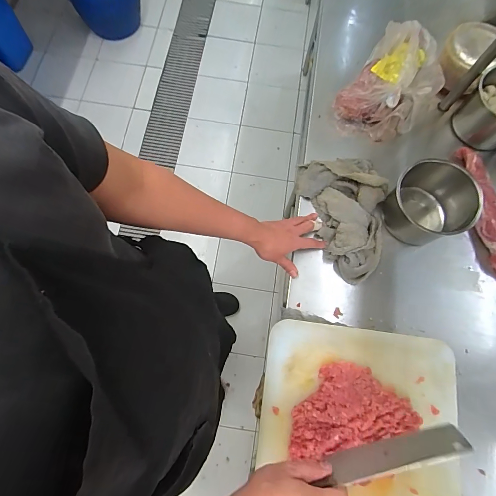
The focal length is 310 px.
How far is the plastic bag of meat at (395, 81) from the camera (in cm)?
76.1
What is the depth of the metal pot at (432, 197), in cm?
64.7
